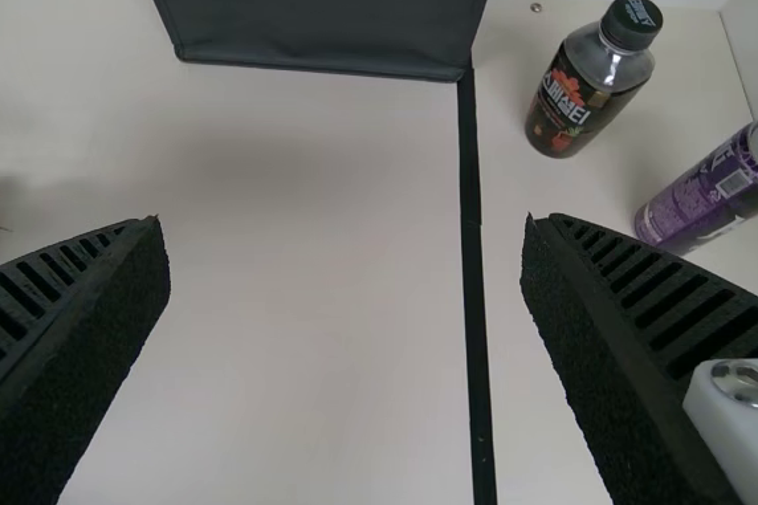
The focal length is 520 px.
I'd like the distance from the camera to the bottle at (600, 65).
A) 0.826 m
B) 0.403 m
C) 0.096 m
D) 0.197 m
B
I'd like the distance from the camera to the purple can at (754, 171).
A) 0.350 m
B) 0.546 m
A
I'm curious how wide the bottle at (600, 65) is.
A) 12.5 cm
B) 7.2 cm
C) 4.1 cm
B
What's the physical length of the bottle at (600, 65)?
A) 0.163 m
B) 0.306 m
A
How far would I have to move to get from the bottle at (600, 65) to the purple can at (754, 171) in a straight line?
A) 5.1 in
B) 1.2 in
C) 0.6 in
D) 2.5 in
A
